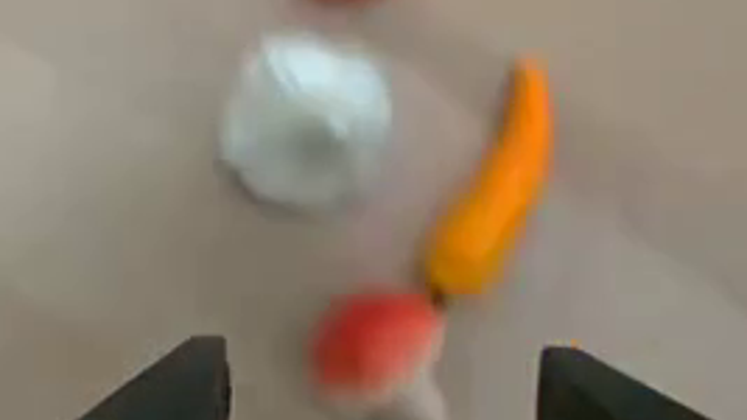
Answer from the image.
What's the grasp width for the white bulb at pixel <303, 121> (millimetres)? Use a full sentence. The real width of the white bulb at pixel <303, 121> is roughly 35 mm.
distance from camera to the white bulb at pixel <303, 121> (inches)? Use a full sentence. From the lens, the white bulb at pixel <303, 121> is about 7.1 in away.
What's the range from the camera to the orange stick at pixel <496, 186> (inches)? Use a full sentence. Relative to the camera, the orange stick at pixel <496, 186> sits at a depth of 7.6 in.
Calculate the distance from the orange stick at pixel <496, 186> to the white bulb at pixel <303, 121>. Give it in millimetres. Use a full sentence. The distance from the orange stick at pixel <496, 186> to the white bulb at pixel <303, 121> is 45 mm.
